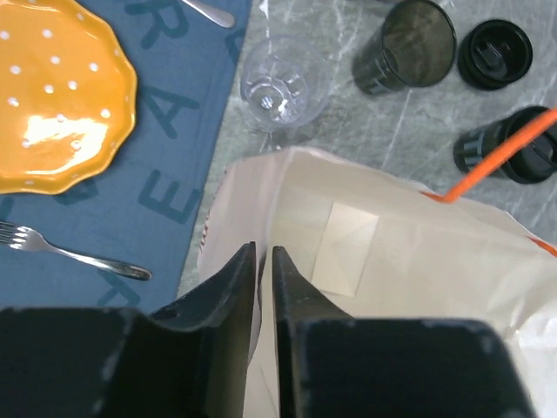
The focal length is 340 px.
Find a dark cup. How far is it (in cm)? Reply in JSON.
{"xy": [411, 52], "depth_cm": 40.0}
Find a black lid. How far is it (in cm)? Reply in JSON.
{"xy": [496, 54], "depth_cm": 45.4}
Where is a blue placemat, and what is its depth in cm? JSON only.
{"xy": [132, 213], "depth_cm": 36.5}
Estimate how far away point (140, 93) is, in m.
0.359
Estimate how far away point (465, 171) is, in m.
0.466
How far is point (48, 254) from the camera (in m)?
0.345
